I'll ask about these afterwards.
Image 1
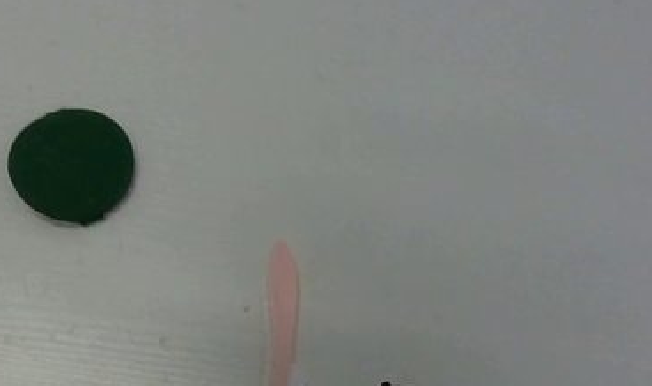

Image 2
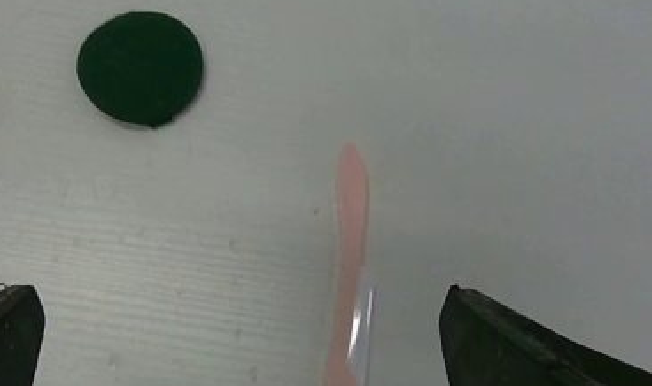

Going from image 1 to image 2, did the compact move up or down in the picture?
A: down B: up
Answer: B
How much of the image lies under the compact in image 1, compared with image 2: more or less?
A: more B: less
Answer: B
